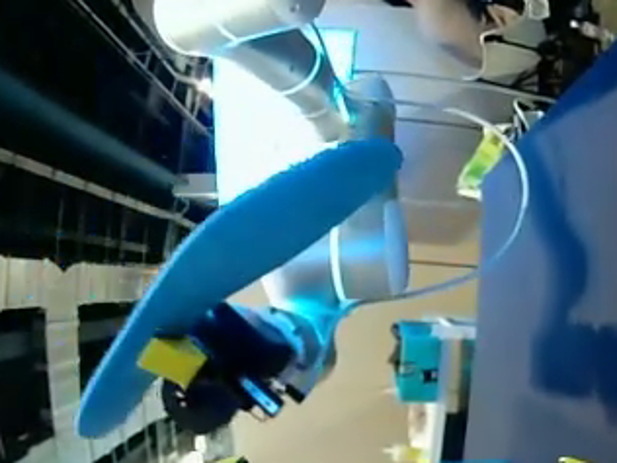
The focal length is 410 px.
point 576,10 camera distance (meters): 1.56
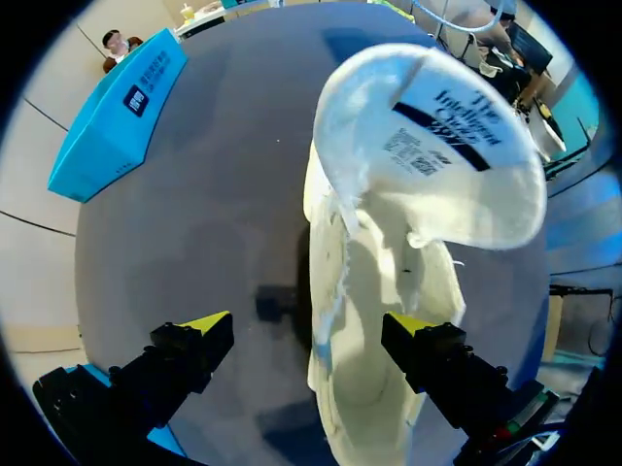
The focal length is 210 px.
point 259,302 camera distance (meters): 0.19
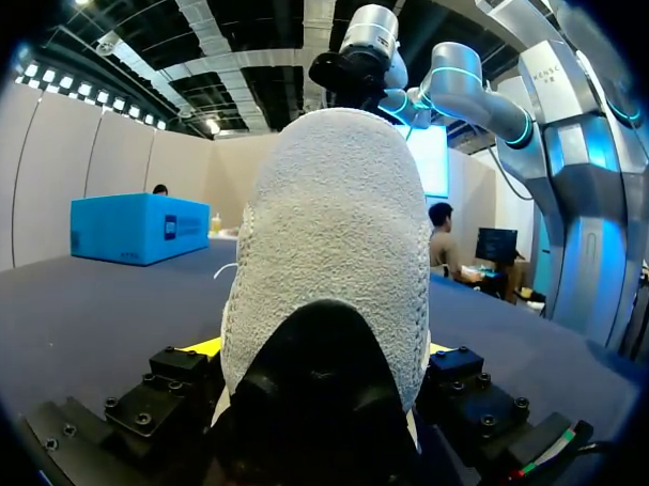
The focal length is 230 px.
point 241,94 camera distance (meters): 4.05
